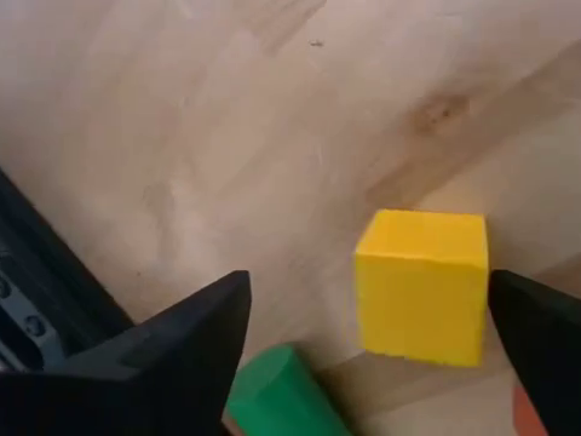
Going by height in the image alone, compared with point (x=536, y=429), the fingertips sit higher.
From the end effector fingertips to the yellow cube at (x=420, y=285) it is 23 millimeters.
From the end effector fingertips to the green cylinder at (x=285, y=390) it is 48 millimeters.
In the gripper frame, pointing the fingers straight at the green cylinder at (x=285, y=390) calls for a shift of 25 millimeters to the left and 41 millimeters down.
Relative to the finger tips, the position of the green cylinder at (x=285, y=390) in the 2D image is lower.
